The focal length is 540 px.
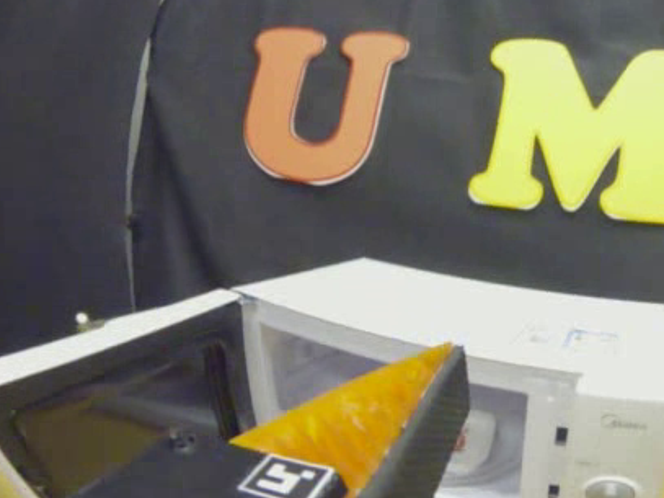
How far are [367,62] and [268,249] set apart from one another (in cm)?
38.5

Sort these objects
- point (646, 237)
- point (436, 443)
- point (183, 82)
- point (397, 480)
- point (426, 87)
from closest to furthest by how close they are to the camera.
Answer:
point (397, 480) < point (436, 443) < point (646, 237) < point (426, 87) < point (183, 82)

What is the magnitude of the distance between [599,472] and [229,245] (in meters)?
0.733

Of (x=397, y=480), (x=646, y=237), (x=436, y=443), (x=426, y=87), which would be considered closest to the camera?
(x=397, y=480)

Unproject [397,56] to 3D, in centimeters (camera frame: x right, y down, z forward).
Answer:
(8.9, -33.9, 77.5)

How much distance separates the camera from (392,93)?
0.791m

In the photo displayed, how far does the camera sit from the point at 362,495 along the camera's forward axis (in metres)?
0.089

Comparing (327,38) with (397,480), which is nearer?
(397,480)

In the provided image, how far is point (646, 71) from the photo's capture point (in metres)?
0.608

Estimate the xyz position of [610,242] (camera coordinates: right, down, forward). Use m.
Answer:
(0.390, -0.002, 0.666)

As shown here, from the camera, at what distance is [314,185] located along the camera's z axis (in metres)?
0.861

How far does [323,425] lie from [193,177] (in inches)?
33.89

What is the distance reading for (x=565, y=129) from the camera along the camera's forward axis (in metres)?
0.680

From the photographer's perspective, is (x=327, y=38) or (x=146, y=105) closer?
(x=327, y=38)

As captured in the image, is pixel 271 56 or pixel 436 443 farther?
pixel 271 56

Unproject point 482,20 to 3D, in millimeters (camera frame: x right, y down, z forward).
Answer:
(214, -401, 718)

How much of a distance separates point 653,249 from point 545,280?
6.61 inches

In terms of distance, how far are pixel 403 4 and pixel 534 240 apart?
0.476 m

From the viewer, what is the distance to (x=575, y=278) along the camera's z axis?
27.59 inches

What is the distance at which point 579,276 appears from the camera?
0.697 m

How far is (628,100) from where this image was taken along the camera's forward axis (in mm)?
627

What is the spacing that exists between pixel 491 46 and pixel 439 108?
0.450 feet

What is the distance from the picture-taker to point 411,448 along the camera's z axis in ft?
0.358
